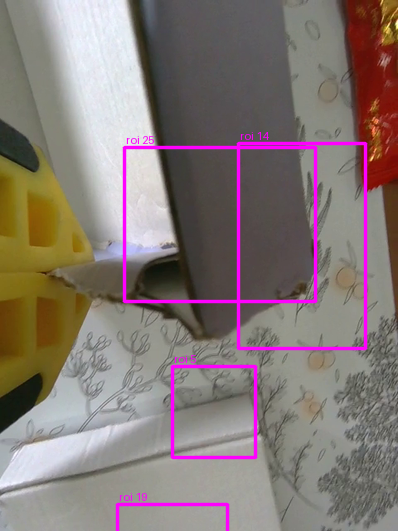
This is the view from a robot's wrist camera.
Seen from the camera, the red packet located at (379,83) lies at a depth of 0.134 m.
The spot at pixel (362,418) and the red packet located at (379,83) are 0.175 m apart.
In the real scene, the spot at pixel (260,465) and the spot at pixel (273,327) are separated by 0.066 m, point to point.
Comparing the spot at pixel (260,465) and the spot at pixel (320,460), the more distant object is the spot at pixel (320,460).
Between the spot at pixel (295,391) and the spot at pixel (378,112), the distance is 0.145 m.
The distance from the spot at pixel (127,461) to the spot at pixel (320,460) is 0.118 m.
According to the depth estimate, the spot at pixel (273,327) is 0.172 m from the camera.
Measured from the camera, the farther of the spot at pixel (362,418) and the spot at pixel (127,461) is the spot at pixel (362,418).
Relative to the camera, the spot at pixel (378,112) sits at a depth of 0.138 m.
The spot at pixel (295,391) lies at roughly 0.181 m from the camera.
